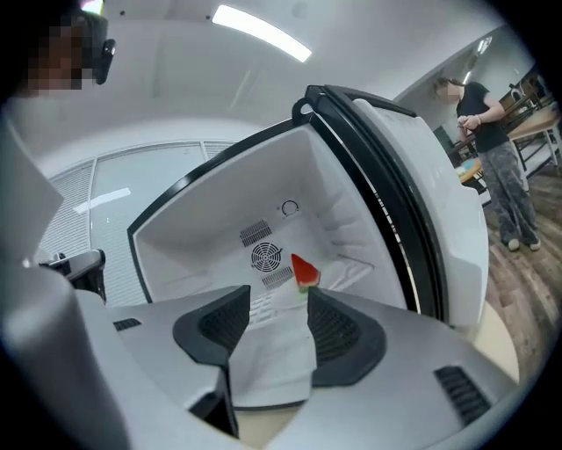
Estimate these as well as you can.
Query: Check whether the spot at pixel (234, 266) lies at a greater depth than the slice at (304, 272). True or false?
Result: True
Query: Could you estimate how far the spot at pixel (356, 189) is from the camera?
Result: Roughly 15 centimeters from the viewpoint.
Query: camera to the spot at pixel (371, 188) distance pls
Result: I'd estimate 14 centimeters.
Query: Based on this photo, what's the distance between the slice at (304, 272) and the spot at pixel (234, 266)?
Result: Somewhere around 23 centimeters.
